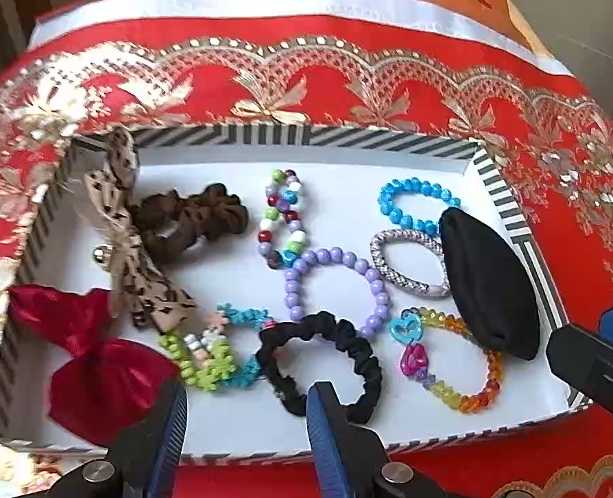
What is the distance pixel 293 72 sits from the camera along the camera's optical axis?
390 millimetres

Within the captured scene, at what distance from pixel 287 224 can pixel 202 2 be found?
1.003 feet

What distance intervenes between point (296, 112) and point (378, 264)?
0.183 metres

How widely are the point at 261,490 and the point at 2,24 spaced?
778 mm

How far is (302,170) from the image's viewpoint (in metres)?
0.326

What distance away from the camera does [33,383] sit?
0.617 feet

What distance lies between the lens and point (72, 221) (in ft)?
0.847

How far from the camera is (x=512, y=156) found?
1.299 ft

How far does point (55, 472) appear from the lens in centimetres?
17.0

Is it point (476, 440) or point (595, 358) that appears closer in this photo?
point (595, 358)

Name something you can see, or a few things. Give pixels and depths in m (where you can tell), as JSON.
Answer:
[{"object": "purple bead bracelet", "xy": [334, 284]}, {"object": "rainbow bracelet", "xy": [452, 370]}, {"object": "brown scrunchie", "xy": [192, 216], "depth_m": 0.248}, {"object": "red bow", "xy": [91, 366], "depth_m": 0.186}, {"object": "striped-rim white tray", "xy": [318, 135], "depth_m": 0.314}, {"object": "black scrunchie", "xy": [321, 360], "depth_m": 0.232}]

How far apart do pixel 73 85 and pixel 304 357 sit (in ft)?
1.143

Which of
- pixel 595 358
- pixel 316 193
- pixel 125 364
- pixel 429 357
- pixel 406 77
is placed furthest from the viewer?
pixel 406 77

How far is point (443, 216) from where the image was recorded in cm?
28.0

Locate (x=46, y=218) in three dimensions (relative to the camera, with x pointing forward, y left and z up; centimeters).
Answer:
(23.5, 16.5, 2.4)

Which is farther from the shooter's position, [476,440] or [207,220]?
[207,220]

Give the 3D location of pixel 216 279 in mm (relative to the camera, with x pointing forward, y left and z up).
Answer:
(256, 55, -19)

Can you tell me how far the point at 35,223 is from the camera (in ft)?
0.734
